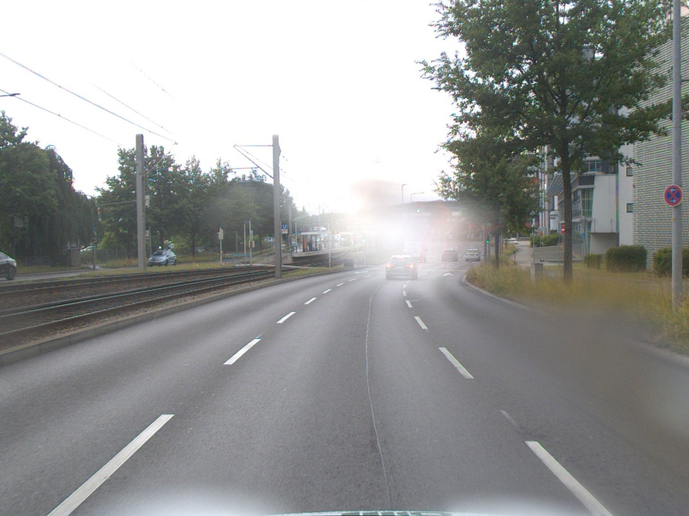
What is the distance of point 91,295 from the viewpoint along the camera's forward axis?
23.1 m

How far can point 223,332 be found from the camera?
13571 mm

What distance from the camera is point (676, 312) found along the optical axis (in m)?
13.0

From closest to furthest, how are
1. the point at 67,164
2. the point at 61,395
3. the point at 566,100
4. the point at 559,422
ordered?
the point at 559,422 → the point at 61,395 → the point at 566,100 → the point at 67,164

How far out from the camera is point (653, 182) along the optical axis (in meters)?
39.7

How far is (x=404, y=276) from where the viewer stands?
40.6 meters

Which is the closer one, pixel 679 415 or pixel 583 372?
pixel 679 415

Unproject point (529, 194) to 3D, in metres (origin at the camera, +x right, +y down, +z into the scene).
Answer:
(9.53, -3.15, 35.71)

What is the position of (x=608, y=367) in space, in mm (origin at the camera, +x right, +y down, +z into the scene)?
(3729, 1470, 9730)

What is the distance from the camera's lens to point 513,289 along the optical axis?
24.4 metres

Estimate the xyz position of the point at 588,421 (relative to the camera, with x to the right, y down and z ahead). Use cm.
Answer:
(227, 145, 641)

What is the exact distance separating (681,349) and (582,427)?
5.04 meters

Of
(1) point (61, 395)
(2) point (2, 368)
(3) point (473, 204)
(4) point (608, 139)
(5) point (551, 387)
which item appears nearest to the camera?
(1) point (61, 395)

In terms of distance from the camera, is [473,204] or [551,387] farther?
[473,204]

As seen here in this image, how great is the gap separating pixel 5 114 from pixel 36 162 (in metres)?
3.87

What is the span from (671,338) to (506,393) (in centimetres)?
472

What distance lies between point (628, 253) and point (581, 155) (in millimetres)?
18477

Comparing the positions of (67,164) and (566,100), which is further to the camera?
(67,164)

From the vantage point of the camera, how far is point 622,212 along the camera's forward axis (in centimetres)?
6756

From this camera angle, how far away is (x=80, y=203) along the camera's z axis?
62367mm

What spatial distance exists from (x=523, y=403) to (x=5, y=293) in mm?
19145

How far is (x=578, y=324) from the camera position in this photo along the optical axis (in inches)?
588

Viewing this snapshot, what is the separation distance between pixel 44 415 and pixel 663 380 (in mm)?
7178
